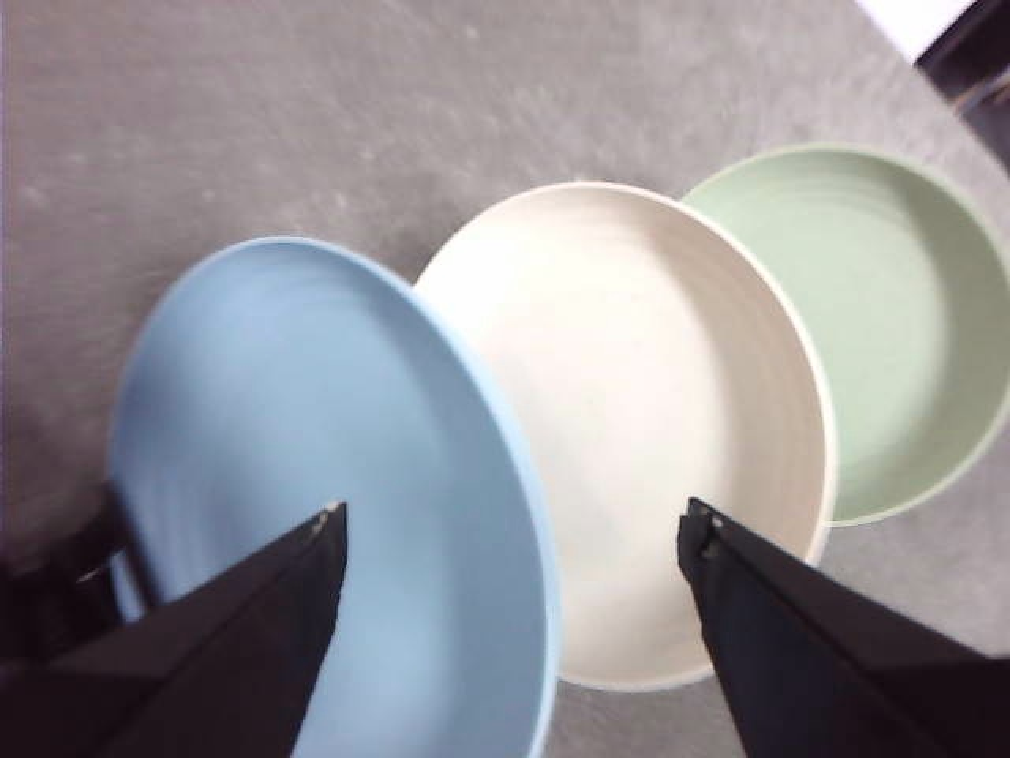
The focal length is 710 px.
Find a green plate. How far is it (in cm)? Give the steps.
Location: (886, 261)
Opposite edges: (806, 148), (957, 474)
Size in the image = √((957 - 806)² + (474 - 148)²) = 359 px
True size ≈ 18.1 cm
Distance = focal length · true size / size in the image = 710 · 18.1 / 359 = 35.8 cm
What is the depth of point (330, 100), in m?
0.49
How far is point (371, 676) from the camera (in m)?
0.24
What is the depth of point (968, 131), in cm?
81.8
